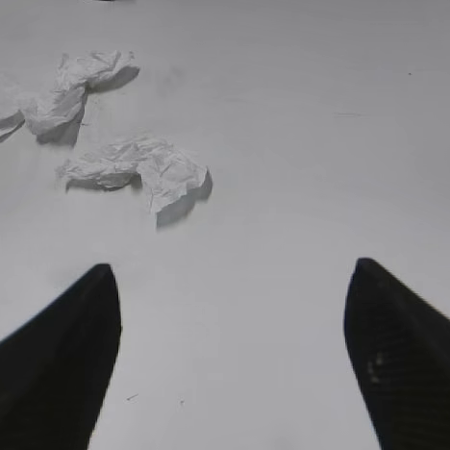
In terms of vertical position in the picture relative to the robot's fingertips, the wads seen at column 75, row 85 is further up.
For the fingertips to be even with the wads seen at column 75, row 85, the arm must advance 360 mm.
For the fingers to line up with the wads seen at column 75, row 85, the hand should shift 145 mm left.
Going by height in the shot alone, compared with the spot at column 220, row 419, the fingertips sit higher.
